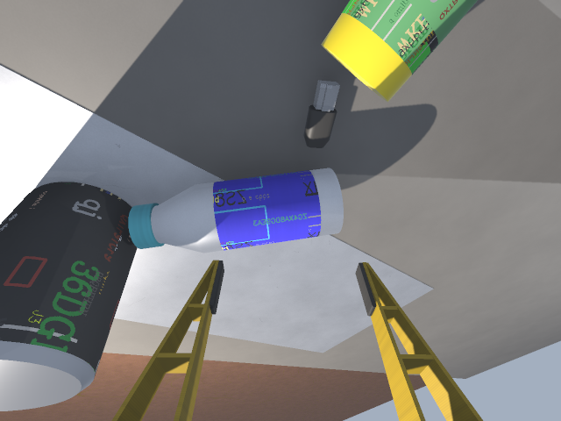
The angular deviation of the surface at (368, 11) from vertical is 33°.
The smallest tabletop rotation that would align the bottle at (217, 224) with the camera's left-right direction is 2°.
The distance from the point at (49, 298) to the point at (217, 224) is 8.4 centimetres.
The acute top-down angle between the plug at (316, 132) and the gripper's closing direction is 85°.
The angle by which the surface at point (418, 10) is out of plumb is 75°.
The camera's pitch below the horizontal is 48°.
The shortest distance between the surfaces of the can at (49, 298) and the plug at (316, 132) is 13.3 centimetres.
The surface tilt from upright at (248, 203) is 36°.
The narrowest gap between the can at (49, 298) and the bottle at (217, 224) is 0.7 centimetres.
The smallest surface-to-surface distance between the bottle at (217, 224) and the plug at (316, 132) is 1.5 centimetres.
